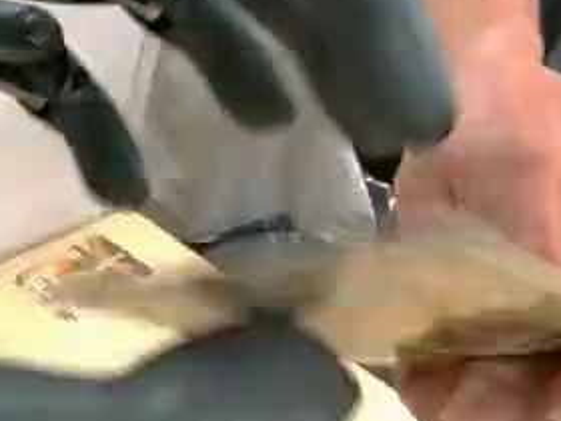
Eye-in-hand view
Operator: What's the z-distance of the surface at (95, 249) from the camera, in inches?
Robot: The surface at (95, 249) sits about 23.1 in away.
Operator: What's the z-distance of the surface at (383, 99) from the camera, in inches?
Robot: The surface at (383, 99) sits about 5.1 in away.
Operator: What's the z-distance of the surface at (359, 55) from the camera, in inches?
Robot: The surface at (359, 55) sits about 5.1 in away.
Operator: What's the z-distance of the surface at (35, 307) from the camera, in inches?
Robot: The surface at (35, 307) sits about 20.3 in away.
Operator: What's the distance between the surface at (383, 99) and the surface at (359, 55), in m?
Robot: Approximately 0.007 m.
